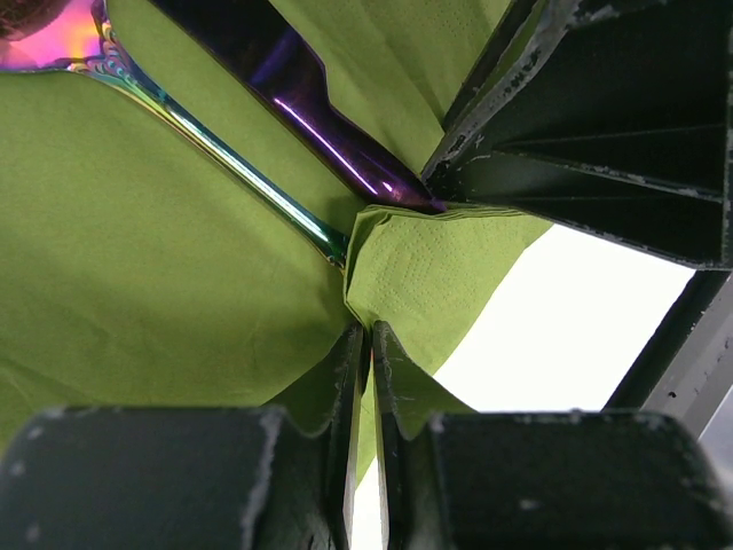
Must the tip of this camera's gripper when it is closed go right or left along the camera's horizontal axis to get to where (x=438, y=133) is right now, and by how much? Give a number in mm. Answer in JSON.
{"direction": "right", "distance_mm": 24}

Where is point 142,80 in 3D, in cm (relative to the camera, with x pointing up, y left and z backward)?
(4.4, 5.0, -9.8)

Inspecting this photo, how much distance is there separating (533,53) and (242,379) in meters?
0.111

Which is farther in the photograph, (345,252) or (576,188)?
(345,252)

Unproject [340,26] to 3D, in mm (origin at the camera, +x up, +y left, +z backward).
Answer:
(67, 8, -118)

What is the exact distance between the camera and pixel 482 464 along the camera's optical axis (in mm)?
32

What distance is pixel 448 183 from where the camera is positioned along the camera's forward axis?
0.132 metres

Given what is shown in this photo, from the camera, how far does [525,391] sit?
0.218 metres

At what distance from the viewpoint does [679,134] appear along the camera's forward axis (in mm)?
84

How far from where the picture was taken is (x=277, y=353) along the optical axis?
0.137 metres

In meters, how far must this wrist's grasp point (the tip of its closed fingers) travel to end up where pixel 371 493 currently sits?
0.075

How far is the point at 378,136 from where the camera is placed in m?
0.134

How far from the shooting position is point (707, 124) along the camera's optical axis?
0.081m

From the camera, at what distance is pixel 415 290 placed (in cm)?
15.2

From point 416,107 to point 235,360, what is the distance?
9.4 centimetres

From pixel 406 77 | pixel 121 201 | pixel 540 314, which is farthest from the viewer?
pixel 540 314

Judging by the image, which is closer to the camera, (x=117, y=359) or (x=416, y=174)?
(x=117, y=359)

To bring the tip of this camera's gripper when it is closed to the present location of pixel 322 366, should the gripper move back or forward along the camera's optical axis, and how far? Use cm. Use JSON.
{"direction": "back", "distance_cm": 4.7}

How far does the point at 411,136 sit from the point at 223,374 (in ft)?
0.300

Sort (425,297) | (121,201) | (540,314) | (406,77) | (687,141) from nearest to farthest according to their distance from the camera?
(687,141), (121,201), (406,77), (425,297), (540,314)

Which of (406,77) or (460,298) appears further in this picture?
(460,298)

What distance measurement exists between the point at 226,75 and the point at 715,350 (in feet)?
1.266

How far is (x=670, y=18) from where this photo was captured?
0.223ft

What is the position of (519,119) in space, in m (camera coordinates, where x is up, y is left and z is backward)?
(0.035, -0.033, -0.099)

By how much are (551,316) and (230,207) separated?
0.159 m

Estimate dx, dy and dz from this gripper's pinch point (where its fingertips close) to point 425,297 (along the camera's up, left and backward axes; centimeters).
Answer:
(1.1, -2.1, -0.6)

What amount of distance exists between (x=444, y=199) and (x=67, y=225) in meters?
0.101
